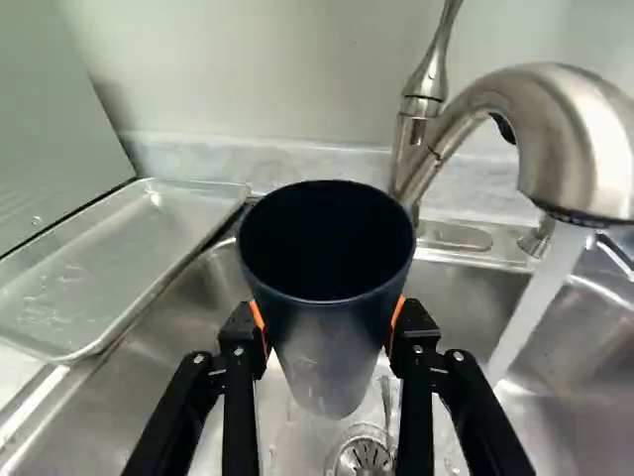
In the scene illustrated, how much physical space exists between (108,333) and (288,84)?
14.99 inches

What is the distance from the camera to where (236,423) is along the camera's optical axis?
90 mm

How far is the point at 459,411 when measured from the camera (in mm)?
107

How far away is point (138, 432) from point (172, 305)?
0.136 meters

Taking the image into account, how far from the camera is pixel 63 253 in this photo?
317mm

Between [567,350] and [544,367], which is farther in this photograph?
[544,367]

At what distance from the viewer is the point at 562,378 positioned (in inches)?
12.56

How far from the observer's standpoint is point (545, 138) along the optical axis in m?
0.095

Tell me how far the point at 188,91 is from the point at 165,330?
378 mm

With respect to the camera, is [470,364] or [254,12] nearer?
[470,364]

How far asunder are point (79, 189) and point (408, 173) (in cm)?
47.8

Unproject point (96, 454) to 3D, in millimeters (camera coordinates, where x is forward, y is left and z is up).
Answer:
(207, 215, -193)

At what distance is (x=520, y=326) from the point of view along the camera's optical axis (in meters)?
0.130

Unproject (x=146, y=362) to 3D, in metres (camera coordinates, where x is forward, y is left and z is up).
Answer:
(0.252, 0.196, -0.125)

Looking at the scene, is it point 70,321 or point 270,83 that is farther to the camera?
point 270,83

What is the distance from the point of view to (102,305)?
0.817 feet

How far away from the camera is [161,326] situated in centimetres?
26.7

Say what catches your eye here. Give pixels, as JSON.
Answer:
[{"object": "dark cup", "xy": [333, 347]}]
